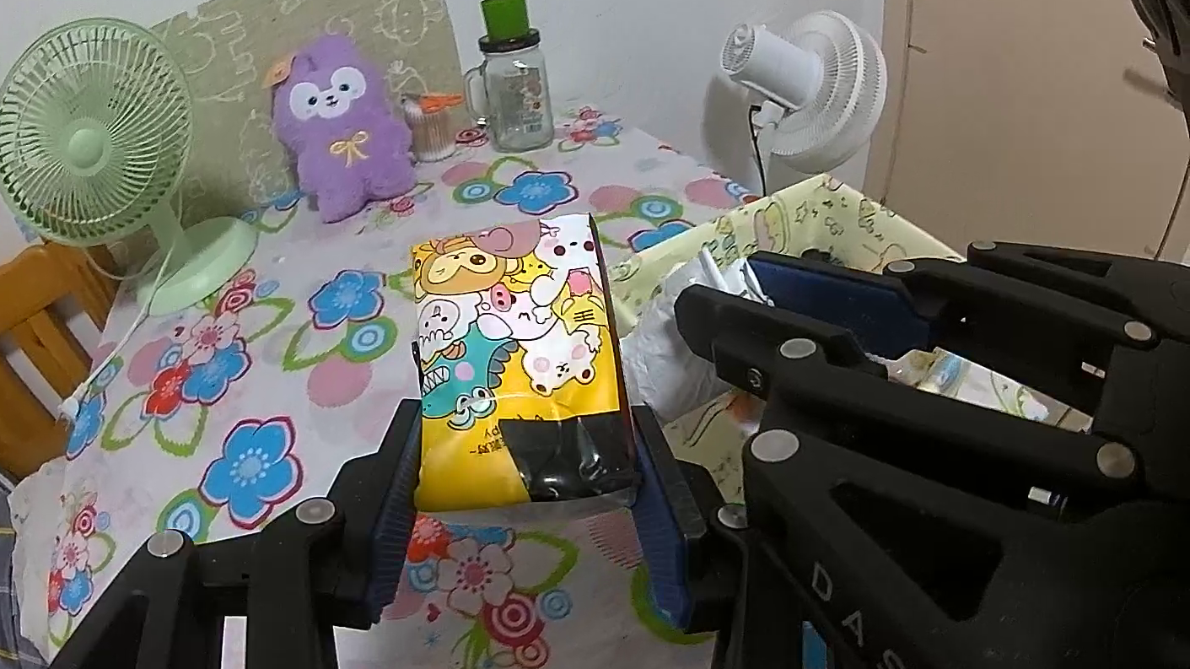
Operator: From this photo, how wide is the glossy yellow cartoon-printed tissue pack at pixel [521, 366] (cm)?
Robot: ~4.4 cm.
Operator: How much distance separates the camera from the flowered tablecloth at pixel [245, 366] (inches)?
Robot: ~15.5 in.
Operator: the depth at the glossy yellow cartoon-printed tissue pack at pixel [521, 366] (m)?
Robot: ~0.112 m.
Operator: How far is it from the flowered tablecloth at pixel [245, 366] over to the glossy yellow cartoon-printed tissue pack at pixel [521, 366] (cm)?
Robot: ~37.0 cm.
